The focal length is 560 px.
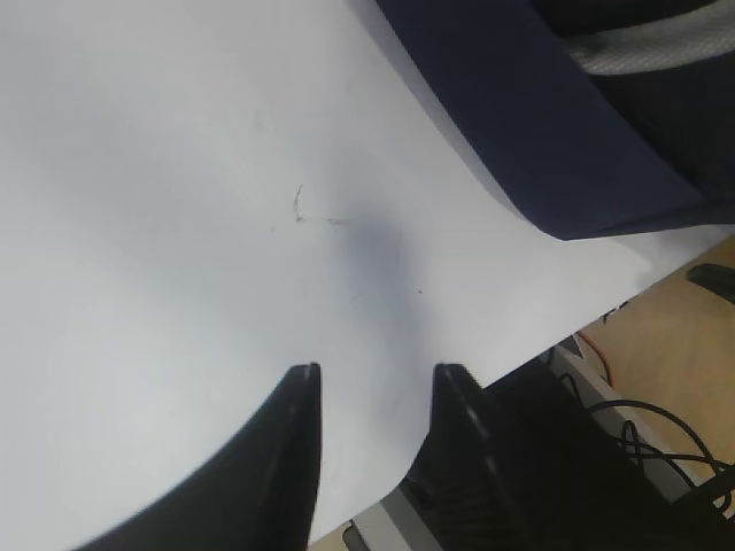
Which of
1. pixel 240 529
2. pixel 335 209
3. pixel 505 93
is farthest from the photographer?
pixel 335 209

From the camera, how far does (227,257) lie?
313 mm

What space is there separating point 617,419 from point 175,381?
66.5cm

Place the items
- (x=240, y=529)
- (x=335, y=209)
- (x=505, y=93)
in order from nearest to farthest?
1. (x=240, y=529)
2. (x=505, y=93)
3. (x=335, y=209)

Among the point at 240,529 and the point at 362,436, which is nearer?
the point at 240,529

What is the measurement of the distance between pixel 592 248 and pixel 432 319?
0.115m

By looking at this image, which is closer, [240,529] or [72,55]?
[240,529]

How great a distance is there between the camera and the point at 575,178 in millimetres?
264

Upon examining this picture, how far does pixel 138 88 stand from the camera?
0.976ft

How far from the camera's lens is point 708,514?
1.916 ft

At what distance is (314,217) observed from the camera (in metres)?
0.321

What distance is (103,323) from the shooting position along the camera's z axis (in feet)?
0.996

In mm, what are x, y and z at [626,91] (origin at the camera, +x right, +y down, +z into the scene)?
(95, -61, 209)

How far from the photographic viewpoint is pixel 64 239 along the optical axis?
0.296m

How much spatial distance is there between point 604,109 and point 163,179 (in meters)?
0.218

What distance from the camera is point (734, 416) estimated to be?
1.347 meters

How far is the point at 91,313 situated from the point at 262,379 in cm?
9.8

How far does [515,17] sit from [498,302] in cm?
18.0

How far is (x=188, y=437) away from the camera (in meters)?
0.318

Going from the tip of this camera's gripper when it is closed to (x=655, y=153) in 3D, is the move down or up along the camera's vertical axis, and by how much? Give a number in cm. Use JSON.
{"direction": "up", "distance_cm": 7.1}

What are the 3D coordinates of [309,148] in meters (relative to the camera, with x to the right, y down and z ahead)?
(-0.033, -0.061, 0.317)

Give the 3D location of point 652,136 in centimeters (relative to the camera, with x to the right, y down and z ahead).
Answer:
(10.7, -4.5, 21.4)

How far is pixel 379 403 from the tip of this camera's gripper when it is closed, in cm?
22.8

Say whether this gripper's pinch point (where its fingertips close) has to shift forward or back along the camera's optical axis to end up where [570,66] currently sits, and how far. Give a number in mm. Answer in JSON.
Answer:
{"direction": "forward", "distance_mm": 95}

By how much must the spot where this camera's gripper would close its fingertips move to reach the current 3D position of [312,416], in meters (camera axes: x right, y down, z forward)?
(-0.012, -0.004, -0.021)

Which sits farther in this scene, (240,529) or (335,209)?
(335,209)

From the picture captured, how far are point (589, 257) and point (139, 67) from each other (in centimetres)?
28.7
